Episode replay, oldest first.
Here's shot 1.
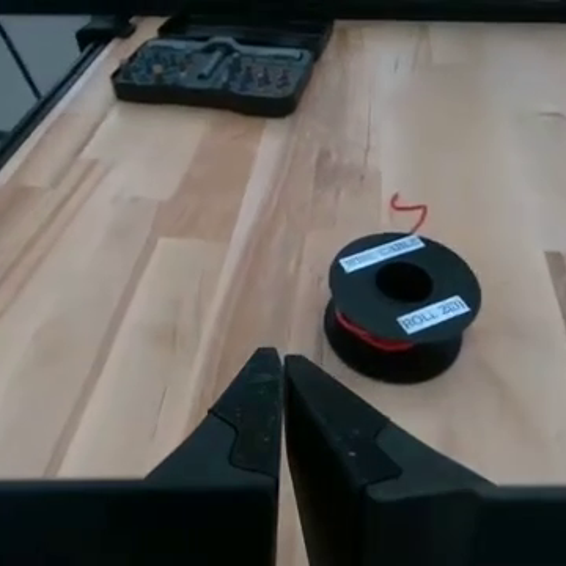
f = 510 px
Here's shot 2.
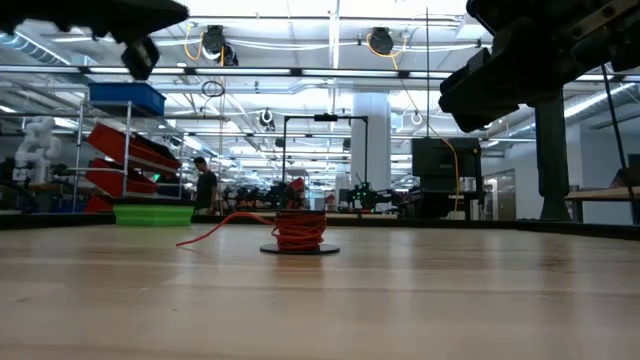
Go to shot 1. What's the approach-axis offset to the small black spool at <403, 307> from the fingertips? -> That'd be 10.7 centimeters.
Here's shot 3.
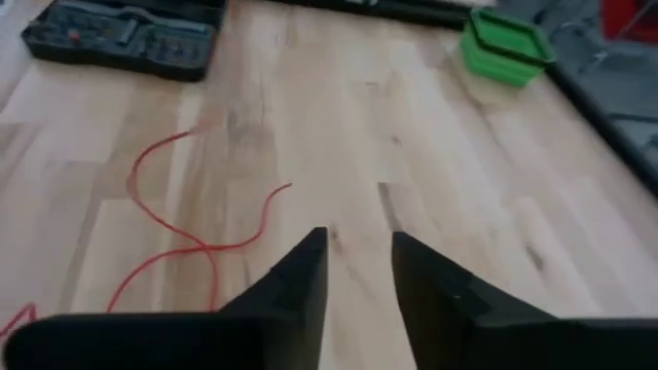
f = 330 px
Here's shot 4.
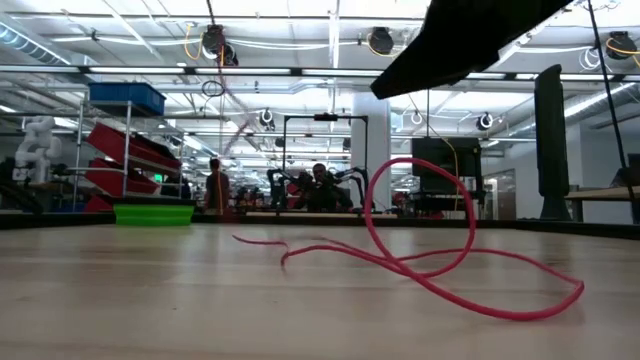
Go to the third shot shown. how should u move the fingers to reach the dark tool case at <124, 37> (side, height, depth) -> Travel 21.4 centimeters to the left, 7.9 centimeters up and 25.9 centimeters forward.
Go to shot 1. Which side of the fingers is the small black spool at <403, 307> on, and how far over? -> It's 6.2 centimeters to the right.
